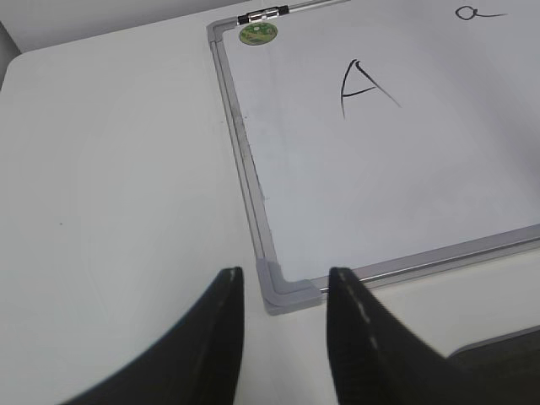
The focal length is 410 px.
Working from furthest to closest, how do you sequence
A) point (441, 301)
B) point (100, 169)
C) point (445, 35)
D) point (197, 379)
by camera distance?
point (445, 35), point (100, 169), point (441, 301), point (197, 379)

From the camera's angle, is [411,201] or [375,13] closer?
[411,201]

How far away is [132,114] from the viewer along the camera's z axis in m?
0.53

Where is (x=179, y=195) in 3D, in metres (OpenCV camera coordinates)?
(-0.096, 0.007, 0.438)

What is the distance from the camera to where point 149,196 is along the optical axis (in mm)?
442

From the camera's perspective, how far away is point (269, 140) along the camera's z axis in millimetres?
464

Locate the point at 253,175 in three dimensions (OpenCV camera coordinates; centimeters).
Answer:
(-1.8, -1.4, 43.8)

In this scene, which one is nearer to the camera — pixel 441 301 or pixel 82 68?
pixel 441 301

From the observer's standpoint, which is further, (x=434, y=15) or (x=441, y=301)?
(x=434, y=15)

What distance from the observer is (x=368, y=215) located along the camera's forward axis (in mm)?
391

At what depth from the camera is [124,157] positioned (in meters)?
0.48

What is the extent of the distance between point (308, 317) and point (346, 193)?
12.8 cm

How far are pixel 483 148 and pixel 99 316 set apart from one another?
40.0cm

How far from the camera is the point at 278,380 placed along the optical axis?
0.32 meters

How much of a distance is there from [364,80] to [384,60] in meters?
0.04

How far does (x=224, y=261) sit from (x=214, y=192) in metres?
0.08

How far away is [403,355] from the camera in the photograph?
0.07 meters

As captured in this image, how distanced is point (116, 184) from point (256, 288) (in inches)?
8.08

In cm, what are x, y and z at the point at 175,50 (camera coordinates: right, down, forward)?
(-13.6, -20.0, 60.1)

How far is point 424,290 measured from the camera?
13.69 inches

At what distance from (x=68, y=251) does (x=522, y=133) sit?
47.1 centimetres

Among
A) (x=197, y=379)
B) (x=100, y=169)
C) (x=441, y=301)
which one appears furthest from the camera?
(x=100, y=169)

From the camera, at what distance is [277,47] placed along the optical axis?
56.8cm
